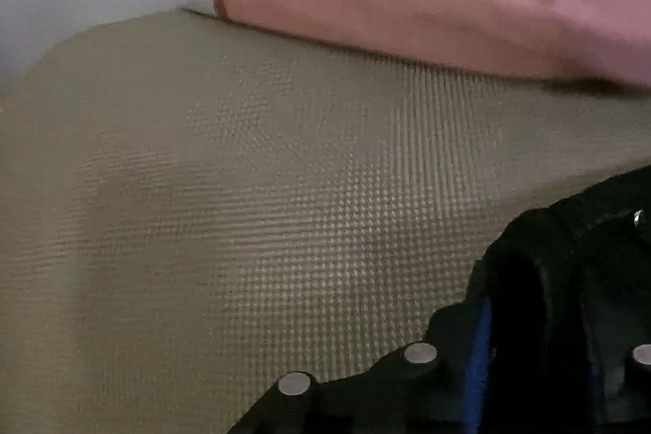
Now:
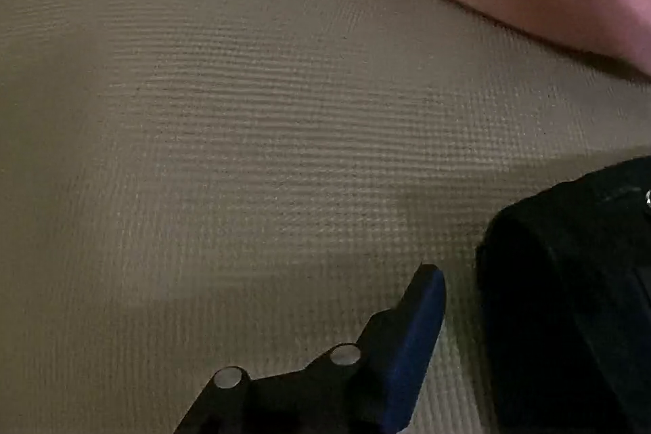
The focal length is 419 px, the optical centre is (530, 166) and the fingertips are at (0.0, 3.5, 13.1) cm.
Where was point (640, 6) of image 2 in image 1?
[586, 16]
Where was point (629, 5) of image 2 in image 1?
[572, 19]
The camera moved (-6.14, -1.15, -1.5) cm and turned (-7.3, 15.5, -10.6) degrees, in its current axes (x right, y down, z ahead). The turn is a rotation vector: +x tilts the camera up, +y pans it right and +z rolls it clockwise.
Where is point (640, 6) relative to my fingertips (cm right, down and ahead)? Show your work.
In image 1: (586, 16)
Lens distortion: large, but it has little effect on this depth
Without the rotation = (586, 16) rotated by (7.3, -15.5, 10.6) degrees = (506, -43)
Disparity in x = 506 − 640 = -134 px
Pixels from centre = 506 − 530 = -24 px
Depth = (focal length × move right − pixels from centre × move ahead) ÷ disparity = (419 × (-6.14) − (-24) × (-1.5)) ÷ (-134) = (-2572.66 − 36) ÷ (-134) = -2608.66 ÷ (-134) = 19.5 cm
Right of the camera ≈ 5.5 cm
Down from the camera ≈ -8.1 cm
From the fingertips = (right, down, depth) − fingertips = (5.5, -8.1, 19.5) − (0.0, 3.5, 13.1) = (5.5, -11.6, 6.4) cm
Would the fingertips close on that exact spot? no
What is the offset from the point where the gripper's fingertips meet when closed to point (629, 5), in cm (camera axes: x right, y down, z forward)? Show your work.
In image 1: (572, 19)
Lens distortion: large, but it has little effect on this depth
Without the rotation = (572, 19) rotated by (7.3, -15.5, 10.6) degrees = (491, -44)
Disparity in x = 491 − 629 = -138 px
Pixels from centre = 491 − 530 = -39 px
Depth = (focal length × move right − pixels from centre × move ahead) ÷ disparity = (419 × (-6.14) − (-39) × (-1.5)) ÷ (-138) = (-2572.66 − 58.5) ÷ (-138) = -2631.16 ÷ (-138) = 19.1 cm
Right of the camera ≈ 4.8 cm
Down from the camera ≈ -7.9 cm
From the fingertips = (right, down, depth) − fingertips = (4.8, -7.9, 19.1) − (0.0, 3.5, 13.1) = (4.8, -11.4, 6.0) cm
Would the fingertips close on that exact spot? no
